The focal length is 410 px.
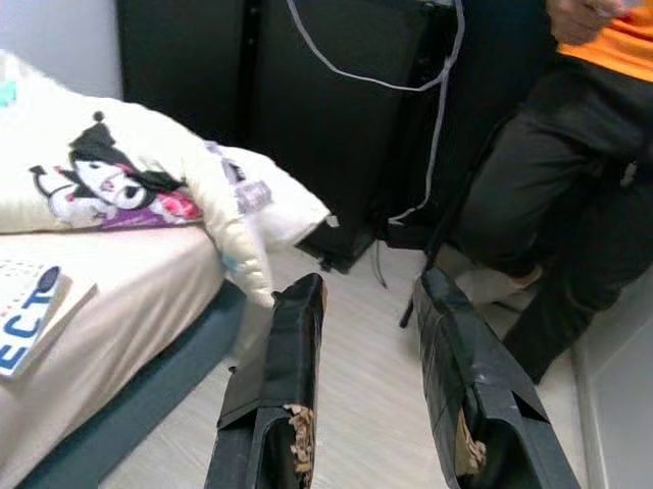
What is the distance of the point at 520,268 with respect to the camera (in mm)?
939

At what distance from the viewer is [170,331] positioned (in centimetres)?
65.6

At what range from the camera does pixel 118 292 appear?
0.535 meters

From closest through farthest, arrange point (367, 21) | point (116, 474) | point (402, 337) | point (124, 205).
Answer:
1. point (124, 205)
2. point (116, 474)
3. point (367, 21)
4. point (402, 337)

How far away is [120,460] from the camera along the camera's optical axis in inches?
29.32

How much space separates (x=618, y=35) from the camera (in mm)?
644

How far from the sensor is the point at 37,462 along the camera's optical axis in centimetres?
49.2

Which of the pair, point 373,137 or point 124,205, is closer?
point 124,205

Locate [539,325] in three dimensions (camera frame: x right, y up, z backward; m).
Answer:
(0.418, -0.172, -0.819)

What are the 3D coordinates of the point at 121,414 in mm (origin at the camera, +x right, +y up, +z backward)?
(-318, -271, -638)

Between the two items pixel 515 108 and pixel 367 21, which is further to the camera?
pixel 367 21

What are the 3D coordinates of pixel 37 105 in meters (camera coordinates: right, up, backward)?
(-0.443, 0.203, -0.631)

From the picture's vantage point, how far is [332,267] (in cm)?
131.3

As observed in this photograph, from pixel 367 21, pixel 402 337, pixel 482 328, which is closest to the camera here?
pixel 482 328

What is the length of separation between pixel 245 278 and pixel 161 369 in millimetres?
204

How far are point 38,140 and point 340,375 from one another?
0.763 metres

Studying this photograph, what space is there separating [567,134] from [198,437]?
34.02 inches

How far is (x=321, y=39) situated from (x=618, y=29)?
1.962 feet

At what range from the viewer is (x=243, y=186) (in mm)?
676

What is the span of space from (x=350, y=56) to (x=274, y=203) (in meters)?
0.474

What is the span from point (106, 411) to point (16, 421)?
17.2 cm

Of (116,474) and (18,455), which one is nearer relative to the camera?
(18,455)

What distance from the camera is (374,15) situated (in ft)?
3.013
